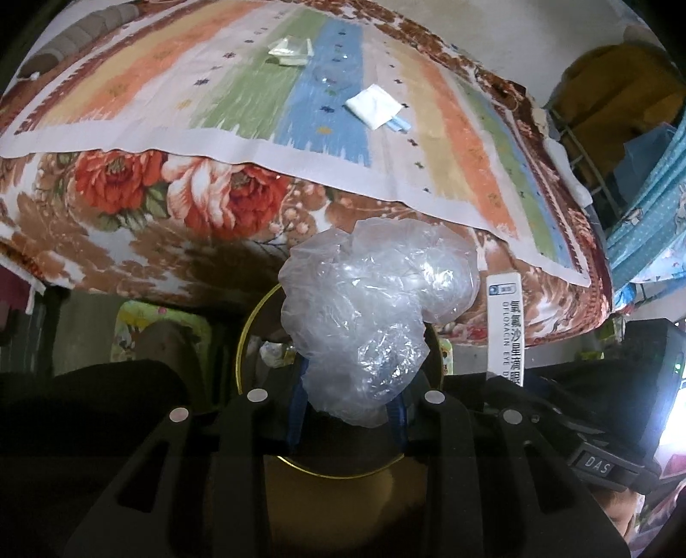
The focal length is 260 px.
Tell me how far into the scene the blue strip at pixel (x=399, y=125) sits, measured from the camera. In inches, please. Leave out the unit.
14
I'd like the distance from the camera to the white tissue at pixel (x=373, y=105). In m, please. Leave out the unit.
0.32
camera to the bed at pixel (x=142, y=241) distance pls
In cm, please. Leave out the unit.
24
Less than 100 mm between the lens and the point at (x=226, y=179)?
no
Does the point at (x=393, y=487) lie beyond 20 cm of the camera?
yes
